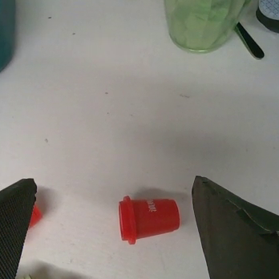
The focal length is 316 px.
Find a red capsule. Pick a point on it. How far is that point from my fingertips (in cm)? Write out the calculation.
Where the fingertips would meet: pixel (101, 187), depth: about 14.9 cm
Red capsule: pixel (148, 217), depth: about 23.1 cm
Forward = object depth - fingertip depth = 23.1 - 14.9 = 8.2 cm
Right of the fingertips: about 3.1 cm
Down from the fingertips: about 3.2 cm
Total distance = sqrt(forward^2 + right^2 + down^2) = sqrt(8.2^2 + 3.1^2 + 3.2^2) = 9.3 cm
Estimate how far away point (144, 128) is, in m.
0.286
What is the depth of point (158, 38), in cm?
32.0
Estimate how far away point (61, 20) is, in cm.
34.4
